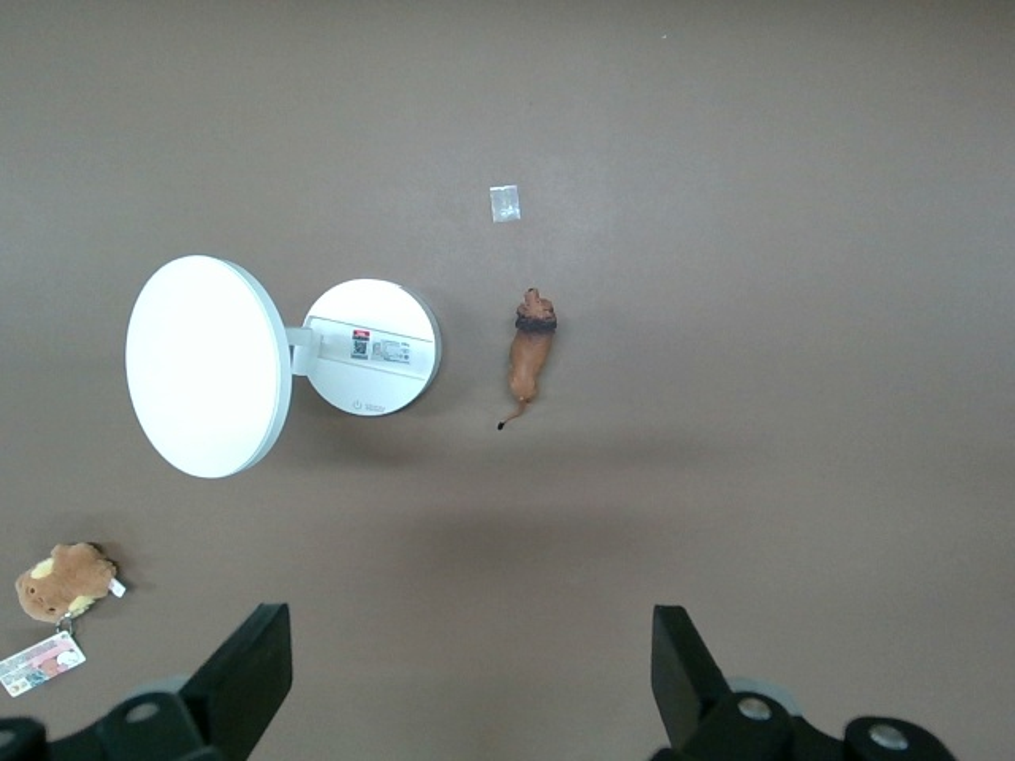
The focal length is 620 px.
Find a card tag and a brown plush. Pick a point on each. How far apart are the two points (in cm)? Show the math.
Card tag: pixel (57, 653), depth ≈ 60.3 cm
Brown plush: pixel (61, 587), depth ≈ 56.4 cm
Gap in the image plane ≈ 8.4 cm
Depth gap = 60.3 − 56.4 = 3.9 cm
Total distance = √(gap in the image plane² + depth gap²) = √(8.4² + 3.9²) = 9.3 cm
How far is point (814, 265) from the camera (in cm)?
53.7
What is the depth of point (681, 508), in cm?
56.9
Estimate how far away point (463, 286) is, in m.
0.55
